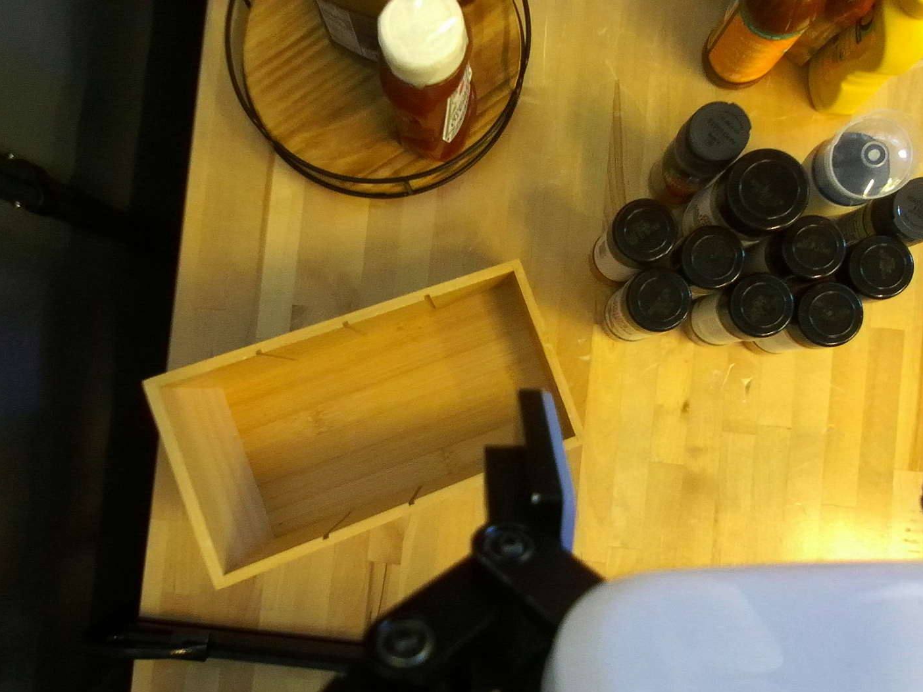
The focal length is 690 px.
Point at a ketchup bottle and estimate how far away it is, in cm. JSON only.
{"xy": [423, 35], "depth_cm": 39.7}
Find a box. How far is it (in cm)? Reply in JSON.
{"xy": [335, 420], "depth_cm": 57.2}
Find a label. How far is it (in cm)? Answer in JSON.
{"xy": [458, 102], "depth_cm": 46.9}
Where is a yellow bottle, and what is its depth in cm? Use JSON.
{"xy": [875, 50], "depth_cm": 48.6}
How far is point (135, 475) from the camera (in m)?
0.790
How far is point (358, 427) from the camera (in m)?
0.571
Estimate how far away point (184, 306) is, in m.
0.590
